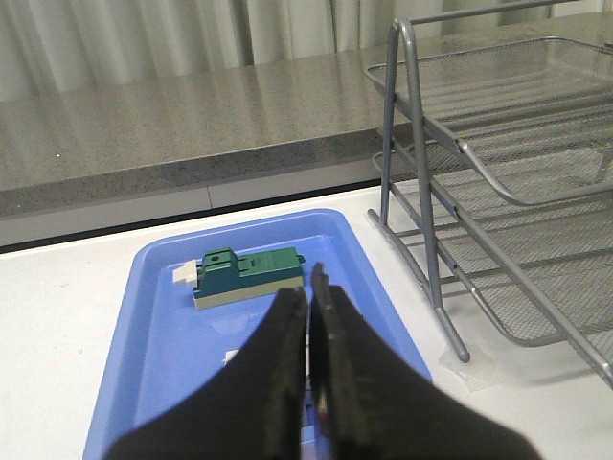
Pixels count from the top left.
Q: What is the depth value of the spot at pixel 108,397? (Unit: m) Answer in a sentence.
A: Along the camera's viewing axis, the spot at pixel 108,397 is 0.388 m out.
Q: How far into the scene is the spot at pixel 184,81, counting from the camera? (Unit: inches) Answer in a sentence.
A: The spot at pixel 184,81 has a depth from the camera of 45.3 in.
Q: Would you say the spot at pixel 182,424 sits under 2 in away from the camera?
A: no
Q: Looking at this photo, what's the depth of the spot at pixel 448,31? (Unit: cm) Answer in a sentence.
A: The z-distance from the camera to the spot at pixel 448,31 is 128.8 cm.
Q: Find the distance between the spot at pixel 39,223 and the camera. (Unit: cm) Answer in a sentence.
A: Seen from the camera, the spot at pixel 39,223 lies at a depth of 67.1 cm.
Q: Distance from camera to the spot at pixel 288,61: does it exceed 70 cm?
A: yes
